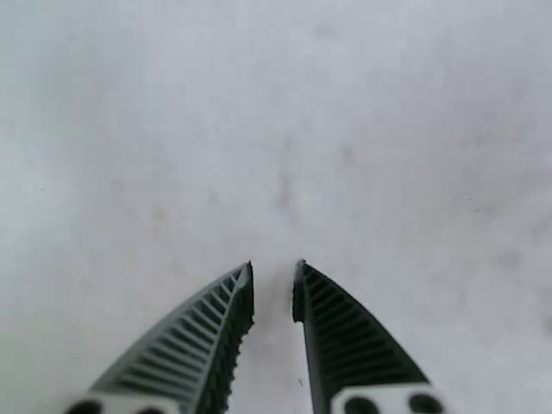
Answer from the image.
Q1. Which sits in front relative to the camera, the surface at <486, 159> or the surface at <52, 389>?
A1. the surface at <486, 159>

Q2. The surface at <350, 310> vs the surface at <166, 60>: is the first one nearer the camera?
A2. yes

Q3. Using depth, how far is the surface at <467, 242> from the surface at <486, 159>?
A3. 27 millimeters

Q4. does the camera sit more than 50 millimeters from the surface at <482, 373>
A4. yes

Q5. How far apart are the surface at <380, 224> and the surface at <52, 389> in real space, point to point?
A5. 139 millimeters

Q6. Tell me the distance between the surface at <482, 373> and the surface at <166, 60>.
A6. 149 millimeters

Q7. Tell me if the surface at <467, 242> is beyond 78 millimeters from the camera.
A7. yes

